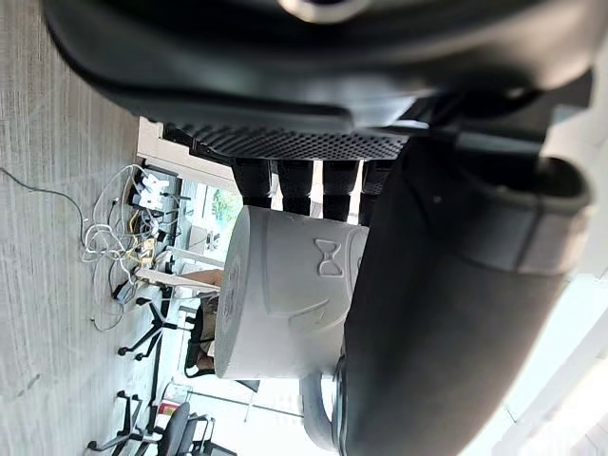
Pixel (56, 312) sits 120.8 centimeters from the camera.
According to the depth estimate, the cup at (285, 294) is 10.1 centimeters from the camera.
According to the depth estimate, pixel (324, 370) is 10.3 centimeters from the camera.
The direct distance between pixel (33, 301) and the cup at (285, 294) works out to 147.1 centimeters.
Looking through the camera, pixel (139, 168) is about 150.8 centimeters away.
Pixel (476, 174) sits 4.5 centimeters from the camera.
